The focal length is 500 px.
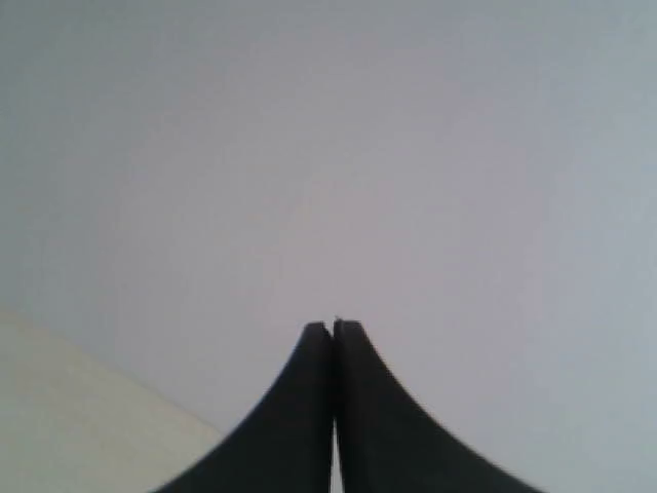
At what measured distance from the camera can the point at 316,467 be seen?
0.213 feet

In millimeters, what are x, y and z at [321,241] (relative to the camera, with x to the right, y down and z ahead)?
(-6, 23, 630)

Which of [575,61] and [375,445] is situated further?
[575,61]

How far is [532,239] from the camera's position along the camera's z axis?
1.924 ft

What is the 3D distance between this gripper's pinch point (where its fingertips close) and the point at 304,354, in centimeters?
2.4

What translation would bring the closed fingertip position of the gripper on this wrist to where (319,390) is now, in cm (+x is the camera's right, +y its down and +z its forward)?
(-0.3, -0.3, -3.3)

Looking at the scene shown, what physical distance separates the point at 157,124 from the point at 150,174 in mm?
60

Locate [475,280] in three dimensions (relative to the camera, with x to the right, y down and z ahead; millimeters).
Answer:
(178, 69, 607)

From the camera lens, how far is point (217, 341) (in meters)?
0.667

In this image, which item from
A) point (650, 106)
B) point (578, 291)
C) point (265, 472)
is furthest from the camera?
point (578, 291)

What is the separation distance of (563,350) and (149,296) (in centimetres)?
51.4

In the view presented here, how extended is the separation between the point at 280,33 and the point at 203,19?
8.7 centimetres

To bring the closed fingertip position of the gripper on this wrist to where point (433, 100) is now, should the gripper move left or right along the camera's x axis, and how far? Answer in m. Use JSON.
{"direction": "right", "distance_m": 0.120}

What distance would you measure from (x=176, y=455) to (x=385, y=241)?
349 mm

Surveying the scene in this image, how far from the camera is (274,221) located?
0.626m

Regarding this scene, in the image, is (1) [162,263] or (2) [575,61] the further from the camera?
(1) [162,263]

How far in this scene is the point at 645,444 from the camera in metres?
0.633

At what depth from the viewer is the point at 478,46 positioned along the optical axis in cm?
56.0

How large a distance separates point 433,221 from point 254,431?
550mm

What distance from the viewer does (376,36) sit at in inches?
22.36

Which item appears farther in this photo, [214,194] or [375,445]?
[214,194]

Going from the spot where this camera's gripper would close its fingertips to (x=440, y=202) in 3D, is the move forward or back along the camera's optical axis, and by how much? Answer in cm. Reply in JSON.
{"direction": "forward", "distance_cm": 48.0}

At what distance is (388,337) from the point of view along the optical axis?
0.641 metres

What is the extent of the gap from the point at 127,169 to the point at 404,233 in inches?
13.52

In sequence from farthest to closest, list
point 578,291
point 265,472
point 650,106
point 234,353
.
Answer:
point 234,353
point 578,291
point 650,106
point 265,472

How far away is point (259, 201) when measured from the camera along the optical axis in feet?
2.032

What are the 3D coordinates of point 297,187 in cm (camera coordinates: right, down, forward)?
(-3.6, -4.4, 61.5)
